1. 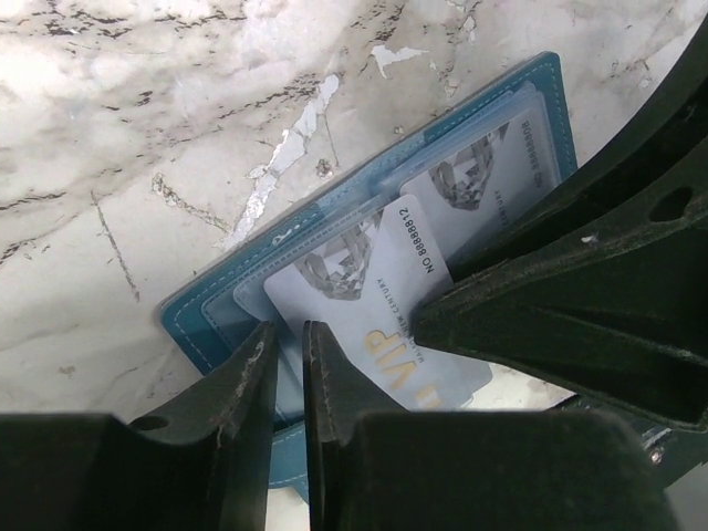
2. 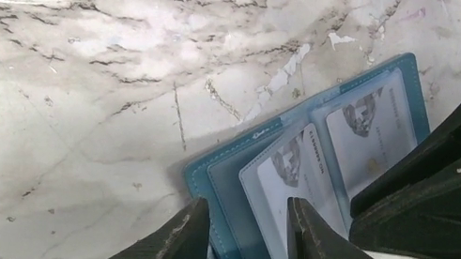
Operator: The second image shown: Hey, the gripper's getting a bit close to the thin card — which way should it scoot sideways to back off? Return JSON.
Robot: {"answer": "left"}
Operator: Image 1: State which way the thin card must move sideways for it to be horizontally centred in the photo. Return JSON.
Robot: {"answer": "left"}
